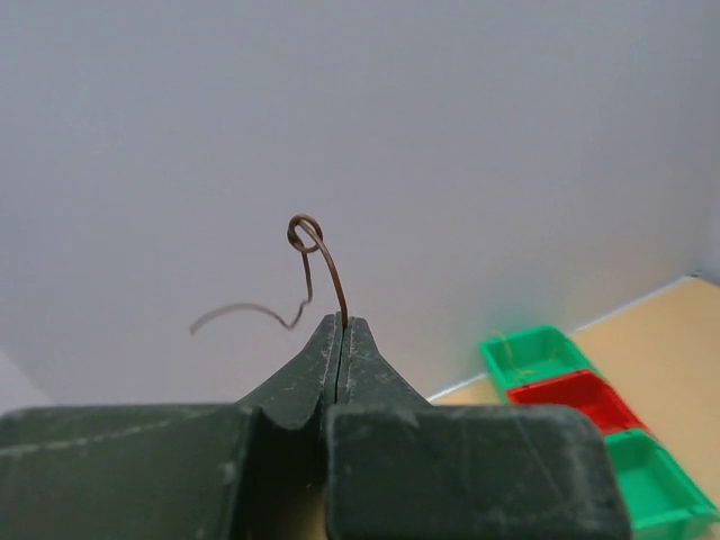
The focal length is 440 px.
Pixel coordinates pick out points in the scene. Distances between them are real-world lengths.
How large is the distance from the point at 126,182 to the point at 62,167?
0.059 meters

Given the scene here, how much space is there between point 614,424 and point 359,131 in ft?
1.924

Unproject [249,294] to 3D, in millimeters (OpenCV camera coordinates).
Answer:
(-152, 24, 587)

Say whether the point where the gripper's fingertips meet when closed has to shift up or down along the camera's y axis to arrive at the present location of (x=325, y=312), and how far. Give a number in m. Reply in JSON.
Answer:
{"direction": "down", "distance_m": 0.036}

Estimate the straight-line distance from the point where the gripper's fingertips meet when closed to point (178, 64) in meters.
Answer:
0.410

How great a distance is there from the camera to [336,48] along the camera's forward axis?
0.487m

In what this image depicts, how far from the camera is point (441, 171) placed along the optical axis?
61.2cm

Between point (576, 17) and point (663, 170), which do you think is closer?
point (576, 17)

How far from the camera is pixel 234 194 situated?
0.519m

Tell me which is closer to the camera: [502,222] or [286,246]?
[286,246]

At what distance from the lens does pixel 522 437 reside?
1.28 inches

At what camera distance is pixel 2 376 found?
0.476 metres

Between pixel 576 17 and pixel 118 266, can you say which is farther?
pixel 576 17

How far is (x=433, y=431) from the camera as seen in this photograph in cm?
3.3

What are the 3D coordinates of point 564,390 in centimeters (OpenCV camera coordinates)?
(32.3, 18.4, 70.3)

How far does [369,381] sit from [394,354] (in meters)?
0.657

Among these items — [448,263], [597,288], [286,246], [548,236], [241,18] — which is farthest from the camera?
[597,288]

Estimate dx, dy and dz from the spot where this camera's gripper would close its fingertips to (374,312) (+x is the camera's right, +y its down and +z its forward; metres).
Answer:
(0.023, 0.039, 0.531)

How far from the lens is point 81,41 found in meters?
0.402

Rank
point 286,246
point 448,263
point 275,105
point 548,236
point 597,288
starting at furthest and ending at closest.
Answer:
point 597,288 → point 548,236 → point 448,263 → point 286,246 → point 275,105

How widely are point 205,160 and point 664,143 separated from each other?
2.439 ft

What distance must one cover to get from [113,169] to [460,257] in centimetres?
48.5

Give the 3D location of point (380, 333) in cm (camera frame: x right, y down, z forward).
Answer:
(2.8, 9.1, 70.4)

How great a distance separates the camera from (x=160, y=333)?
565mm

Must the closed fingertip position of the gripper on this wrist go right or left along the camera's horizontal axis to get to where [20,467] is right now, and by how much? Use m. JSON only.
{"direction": "left", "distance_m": 0.019}

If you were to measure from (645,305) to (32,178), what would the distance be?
1.041 m

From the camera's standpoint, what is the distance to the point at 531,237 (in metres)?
0.730
